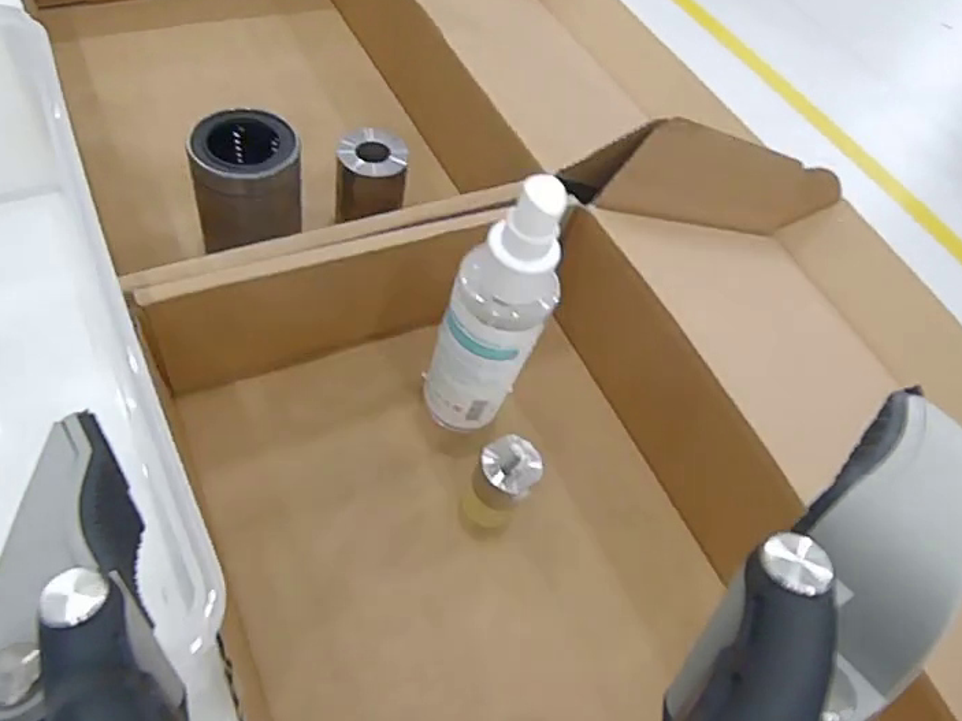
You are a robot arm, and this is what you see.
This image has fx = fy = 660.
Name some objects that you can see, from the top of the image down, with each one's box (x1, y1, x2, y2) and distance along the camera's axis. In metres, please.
1. small metal cylinder: [187, 109, 301, 252]; 0.328 m
2. small metal cylinder: [335, 127, 409, 223]; 0.359 m
3. clear plastic bottle: [426, 175, 567, 431]; 0.241 m
4. small metal cylinder: [463, 435, 545, 531]; 0.267 m

